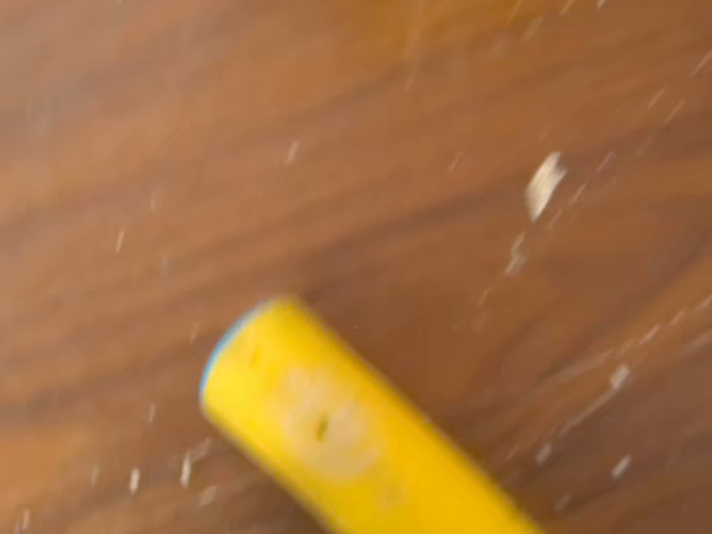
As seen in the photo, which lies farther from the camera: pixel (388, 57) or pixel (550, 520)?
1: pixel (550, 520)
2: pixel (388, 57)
2

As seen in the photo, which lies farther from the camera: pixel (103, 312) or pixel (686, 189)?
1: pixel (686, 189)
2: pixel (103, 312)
2

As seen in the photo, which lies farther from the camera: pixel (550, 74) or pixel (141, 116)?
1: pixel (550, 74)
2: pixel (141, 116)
2

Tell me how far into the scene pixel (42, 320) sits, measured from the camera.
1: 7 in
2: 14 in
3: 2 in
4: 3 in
1

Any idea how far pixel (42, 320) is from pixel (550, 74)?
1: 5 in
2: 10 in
1

